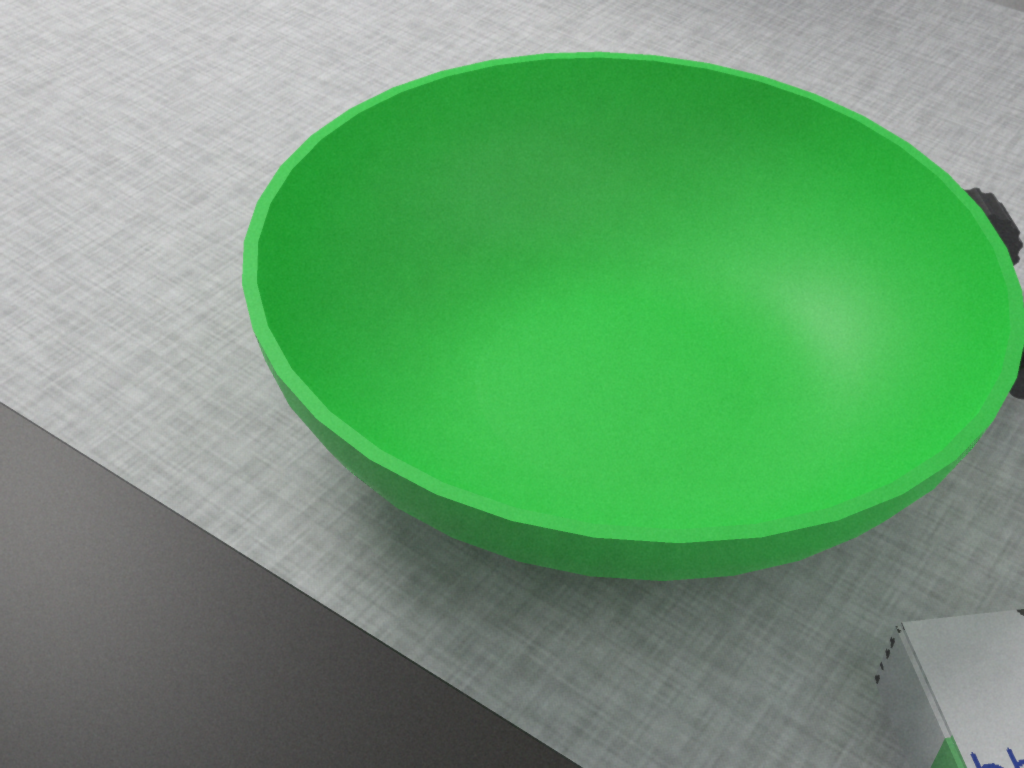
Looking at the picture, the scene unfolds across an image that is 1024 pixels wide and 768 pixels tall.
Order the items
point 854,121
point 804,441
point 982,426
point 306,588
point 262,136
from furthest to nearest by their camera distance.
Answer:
point 262,136 → point 854,121 → point 804,441 → point 306,588 → point 982,426

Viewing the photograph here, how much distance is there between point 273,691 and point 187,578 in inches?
1.06

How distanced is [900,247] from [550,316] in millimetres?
85

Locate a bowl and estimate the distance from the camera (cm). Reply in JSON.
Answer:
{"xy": [631, 312], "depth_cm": 32.3}

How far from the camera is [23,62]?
40.6 centimetres

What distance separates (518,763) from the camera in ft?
0.622

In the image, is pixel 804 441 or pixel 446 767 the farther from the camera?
pixel 804 441

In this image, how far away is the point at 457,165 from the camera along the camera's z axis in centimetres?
33.2

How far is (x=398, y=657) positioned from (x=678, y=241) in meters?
0.167

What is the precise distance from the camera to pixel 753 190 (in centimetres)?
33.4

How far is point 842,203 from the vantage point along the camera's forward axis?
1.055 ft

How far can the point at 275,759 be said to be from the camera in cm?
18.9

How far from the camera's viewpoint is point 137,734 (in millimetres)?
191

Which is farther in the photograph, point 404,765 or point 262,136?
point 262,136

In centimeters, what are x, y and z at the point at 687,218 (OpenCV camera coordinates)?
(4.6, -4.3, 33.8)

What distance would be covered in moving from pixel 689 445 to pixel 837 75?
0.183 metres

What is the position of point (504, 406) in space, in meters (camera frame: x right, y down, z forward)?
(-0.002, 0.005, 0.297)

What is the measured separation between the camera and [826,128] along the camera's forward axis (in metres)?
0.322
